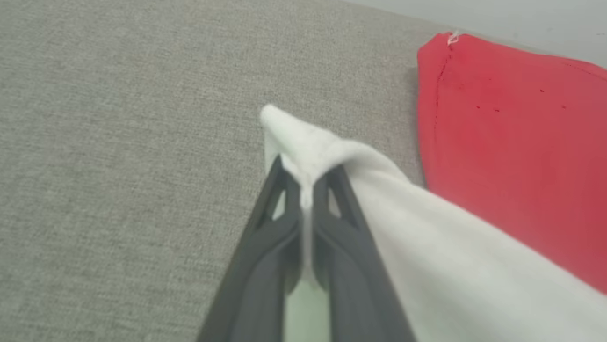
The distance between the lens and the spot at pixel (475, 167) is 8.7 inches.
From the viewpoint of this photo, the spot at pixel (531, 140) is 9.9 inches away.
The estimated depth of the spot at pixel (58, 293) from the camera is 5.7 inches.
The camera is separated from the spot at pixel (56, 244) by 6.2 inches.
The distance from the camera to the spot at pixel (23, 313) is 5.5 inches.
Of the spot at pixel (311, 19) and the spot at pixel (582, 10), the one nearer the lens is the spot at pixel (311, 19).
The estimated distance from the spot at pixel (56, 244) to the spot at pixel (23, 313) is 1.0 inches.
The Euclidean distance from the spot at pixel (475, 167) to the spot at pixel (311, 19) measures 6.9 inches.
